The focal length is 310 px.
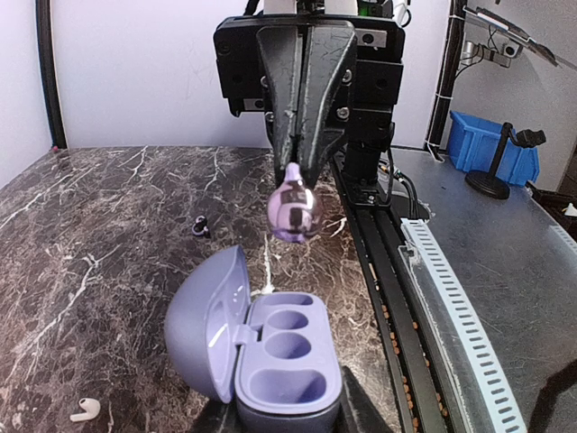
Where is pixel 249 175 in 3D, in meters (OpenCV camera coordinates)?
(-0.057, -0.076, 0.553)

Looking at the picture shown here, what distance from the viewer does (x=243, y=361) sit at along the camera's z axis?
0.245ft

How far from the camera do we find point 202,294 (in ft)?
0.25

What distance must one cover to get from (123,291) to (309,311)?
27.9cm

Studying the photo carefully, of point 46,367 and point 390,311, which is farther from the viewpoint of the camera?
point 390,311

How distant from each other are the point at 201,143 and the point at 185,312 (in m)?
0.72

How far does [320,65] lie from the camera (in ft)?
0.38

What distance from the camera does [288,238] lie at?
0.09 m

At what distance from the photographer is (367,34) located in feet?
0.45

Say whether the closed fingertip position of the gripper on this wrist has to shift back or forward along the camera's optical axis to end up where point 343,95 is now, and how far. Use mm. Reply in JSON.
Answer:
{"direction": "forward", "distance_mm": 49}

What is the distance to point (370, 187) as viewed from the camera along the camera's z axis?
0.51 meters

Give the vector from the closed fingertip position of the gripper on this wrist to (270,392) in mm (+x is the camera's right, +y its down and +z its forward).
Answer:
(-5, -10, -23)

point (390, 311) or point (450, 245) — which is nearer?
point (390, 311)

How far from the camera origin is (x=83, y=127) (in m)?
0.71

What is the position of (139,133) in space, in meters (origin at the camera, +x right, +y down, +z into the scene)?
(-0.366, -0.216, 0.722)

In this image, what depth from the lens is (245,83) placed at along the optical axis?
0.17 meters

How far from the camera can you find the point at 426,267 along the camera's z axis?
363mm

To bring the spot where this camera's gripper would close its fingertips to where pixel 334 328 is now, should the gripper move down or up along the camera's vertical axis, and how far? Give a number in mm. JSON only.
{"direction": "down", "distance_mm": 55}

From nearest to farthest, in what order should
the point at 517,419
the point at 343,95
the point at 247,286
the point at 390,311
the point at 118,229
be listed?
the point at 247,286
the point at 343,95
the point at 517,419
the point at 390,311
the point at 118,229

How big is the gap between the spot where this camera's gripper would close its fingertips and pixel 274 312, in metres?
0.02

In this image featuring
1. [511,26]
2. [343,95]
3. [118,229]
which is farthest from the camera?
[511,26]

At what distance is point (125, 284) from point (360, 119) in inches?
11.67

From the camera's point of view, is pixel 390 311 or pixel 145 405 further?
pixel 390 311

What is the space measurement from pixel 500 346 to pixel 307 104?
0.33 m

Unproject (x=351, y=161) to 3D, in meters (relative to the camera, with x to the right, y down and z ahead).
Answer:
(0.121, -0.098, 0.523)

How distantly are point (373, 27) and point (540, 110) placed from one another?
3.277 feet

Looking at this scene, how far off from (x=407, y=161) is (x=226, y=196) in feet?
1.39
